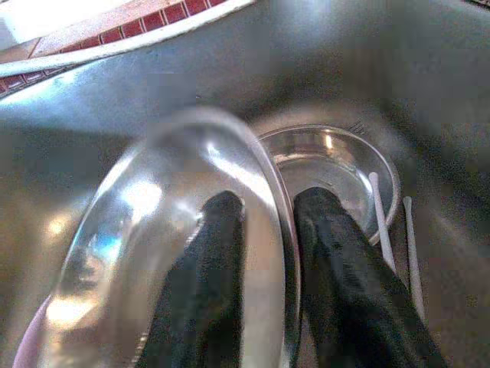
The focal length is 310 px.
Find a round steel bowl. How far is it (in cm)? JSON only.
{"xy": [324, 156], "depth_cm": 30.7}
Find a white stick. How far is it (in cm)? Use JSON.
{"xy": [373, 178], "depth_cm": 27.2}
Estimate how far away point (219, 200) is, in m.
0.090
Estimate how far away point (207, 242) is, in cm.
7.1
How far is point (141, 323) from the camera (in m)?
0.174
